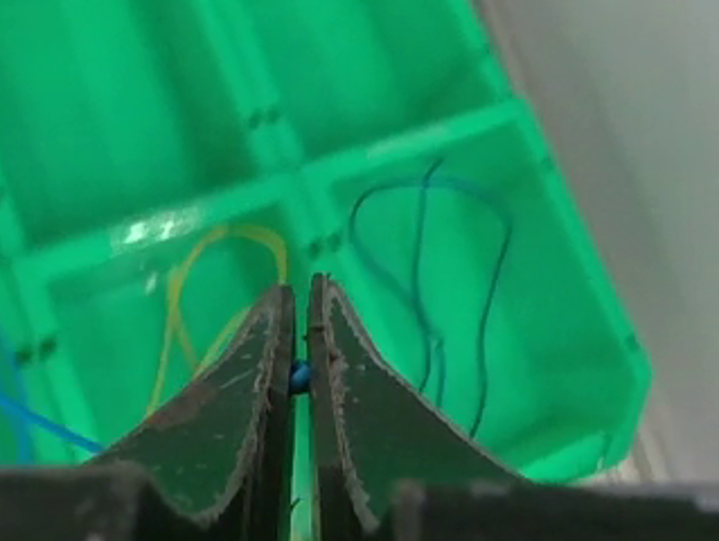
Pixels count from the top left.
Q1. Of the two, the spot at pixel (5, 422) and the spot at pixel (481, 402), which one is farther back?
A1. The spot at pixel (481, 402)

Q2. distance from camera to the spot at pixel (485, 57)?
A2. 422 mm

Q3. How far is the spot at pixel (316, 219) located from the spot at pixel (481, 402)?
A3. 150 mm

